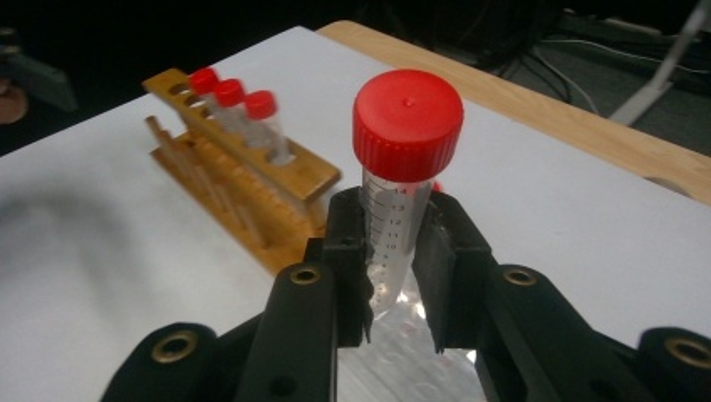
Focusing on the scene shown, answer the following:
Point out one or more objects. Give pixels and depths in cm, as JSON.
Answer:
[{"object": "tube", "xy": [399, 201], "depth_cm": 7.1}]

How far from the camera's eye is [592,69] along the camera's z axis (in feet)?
5.14

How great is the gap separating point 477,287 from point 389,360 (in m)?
0.19

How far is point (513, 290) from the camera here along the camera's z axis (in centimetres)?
6.6

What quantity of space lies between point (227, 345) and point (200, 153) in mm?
361

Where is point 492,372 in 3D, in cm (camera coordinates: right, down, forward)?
(2.6, 3.3, 6.8)

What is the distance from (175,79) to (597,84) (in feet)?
5.49

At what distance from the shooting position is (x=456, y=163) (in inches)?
14.47

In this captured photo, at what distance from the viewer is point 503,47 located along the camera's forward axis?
147.5cm

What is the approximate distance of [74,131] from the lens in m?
0.46

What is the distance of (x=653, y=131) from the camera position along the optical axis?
1.28 m

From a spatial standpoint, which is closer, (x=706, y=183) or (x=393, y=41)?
(x=706, y=183)

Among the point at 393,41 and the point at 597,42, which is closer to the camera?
the point at 393,41

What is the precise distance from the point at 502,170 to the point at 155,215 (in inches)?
13.42

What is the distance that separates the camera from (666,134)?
1.27 meters

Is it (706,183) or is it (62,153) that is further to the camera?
(62,153)

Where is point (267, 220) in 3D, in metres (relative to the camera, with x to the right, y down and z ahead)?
(-0.076, 0.017, 0.317)

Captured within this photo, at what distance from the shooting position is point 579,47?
1.70 metres
